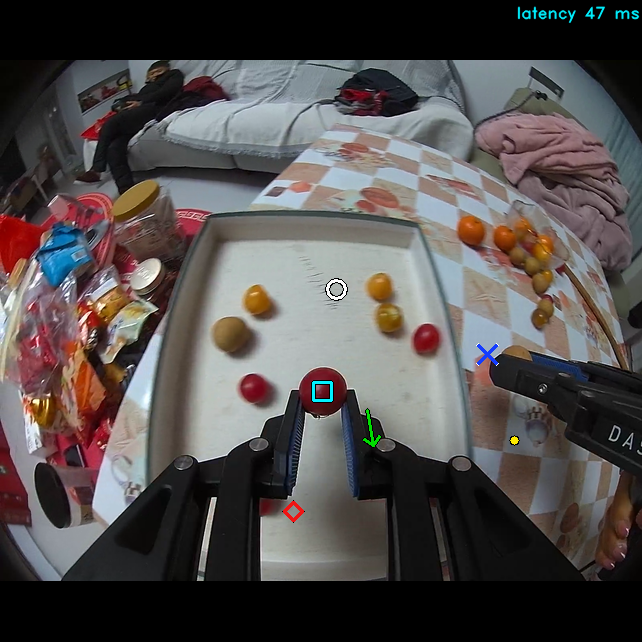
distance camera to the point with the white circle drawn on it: 20.7 cm
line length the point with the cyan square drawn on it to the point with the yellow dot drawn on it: 19.9 cm
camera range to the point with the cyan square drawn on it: 10.4 cm
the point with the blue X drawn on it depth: 19.6 cm
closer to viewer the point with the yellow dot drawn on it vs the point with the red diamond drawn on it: the point with the red diamond drawn on it
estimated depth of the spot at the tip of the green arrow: 7.8 cm
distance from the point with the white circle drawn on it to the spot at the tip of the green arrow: 15.0 cm
